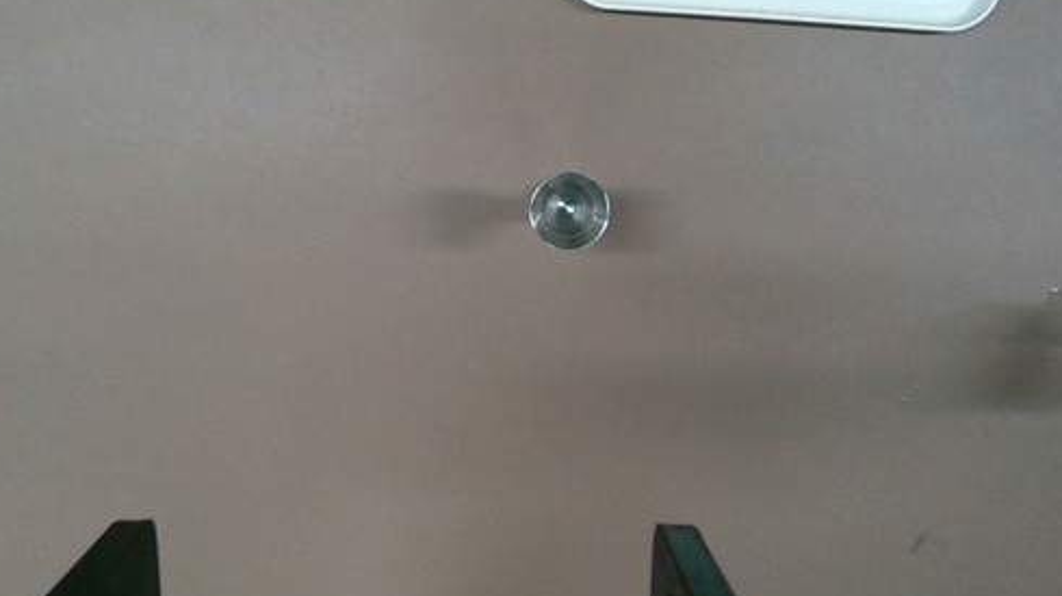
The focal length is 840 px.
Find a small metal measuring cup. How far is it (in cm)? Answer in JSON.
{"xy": [568, 211], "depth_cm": 61.6}
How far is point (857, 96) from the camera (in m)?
0.60
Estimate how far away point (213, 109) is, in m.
0.62
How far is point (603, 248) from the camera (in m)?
0.62
